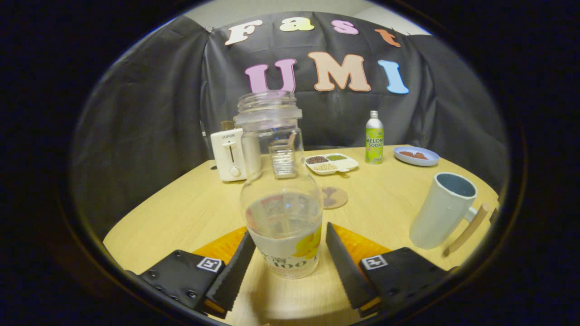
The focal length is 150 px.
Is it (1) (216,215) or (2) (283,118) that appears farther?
(1) (216,215)

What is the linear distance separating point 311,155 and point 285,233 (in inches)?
20.68

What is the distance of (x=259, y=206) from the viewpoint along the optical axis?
0.291 ft

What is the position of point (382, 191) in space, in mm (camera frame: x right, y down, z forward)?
(197, 57, 285)

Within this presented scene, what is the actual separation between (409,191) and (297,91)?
746mm

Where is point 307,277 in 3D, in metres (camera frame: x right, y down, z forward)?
(0.015, 0.144, 0.127)

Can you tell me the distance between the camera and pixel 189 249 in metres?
0.159

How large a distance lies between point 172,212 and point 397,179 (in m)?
0.579

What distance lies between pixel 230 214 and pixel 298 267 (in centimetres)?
18.8

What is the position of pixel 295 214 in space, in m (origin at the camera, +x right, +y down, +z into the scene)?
(0.001, 0.033, 0.090)

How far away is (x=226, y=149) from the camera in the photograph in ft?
1.234

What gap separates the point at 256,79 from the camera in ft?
2.241

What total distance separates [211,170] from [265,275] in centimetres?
55.4

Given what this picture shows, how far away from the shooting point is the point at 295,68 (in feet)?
2.133

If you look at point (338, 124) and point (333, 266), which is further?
point (338, 124)

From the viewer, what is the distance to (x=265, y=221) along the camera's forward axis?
0.291 feet

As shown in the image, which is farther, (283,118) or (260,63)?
(260,63)

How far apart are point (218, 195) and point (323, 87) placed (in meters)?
0.770

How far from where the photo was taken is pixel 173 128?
0.515 metres

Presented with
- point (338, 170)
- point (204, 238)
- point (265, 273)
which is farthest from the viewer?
point (338, 170)

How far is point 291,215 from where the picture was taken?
8.9cm

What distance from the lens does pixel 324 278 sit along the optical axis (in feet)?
0.400

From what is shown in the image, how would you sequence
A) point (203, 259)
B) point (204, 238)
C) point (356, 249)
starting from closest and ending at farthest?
1. point (203, 259)
2. point (356, 249)
3. point (204, 238)
